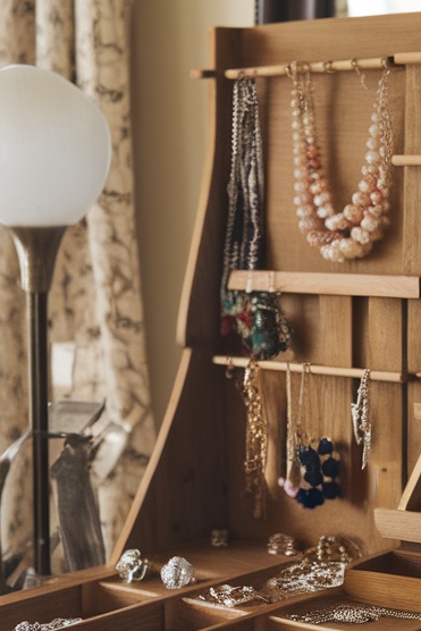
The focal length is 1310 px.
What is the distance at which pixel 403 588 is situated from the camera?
1214 mm

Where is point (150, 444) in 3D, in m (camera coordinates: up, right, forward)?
(-0.19, -0.09, 1.90)

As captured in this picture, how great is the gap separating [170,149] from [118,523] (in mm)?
549

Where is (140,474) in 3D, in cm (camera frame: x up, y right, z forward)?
(-23, -10, 190)

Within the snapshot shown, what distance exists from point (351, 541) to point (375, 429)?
0.42 feet

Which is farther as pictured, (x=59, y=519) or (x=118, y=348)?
(x=118, y=348)

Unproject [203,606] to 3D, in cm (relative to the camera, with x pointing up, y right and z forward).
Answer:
(-28, -1, 125)

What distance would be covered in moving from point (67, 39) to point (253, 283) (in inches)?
25.7

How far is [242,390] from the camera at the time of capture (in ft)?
4.92

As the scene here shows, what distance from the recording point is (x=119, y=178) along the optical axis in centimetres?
189

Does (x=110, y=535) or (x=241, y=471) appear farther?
(x=110, y=535)

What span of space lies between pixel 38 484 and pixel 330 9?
69 centimetres

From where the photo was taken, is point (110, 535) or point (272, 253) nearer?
point (272, 253)

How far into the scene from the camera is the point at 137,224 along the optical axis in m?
1.99

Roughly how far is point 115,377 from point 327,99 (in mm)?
620

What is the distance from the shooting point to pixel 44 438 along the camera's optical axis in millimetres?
1546

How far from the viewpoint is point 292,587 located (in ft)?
4.32

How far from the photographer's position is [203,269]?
1.48 meters

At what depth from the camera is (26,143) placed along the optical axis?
1456 mm

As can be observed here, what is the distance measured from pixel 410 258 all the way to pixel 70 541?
0.53 metres

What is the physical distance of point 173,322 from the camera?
195 centimetres
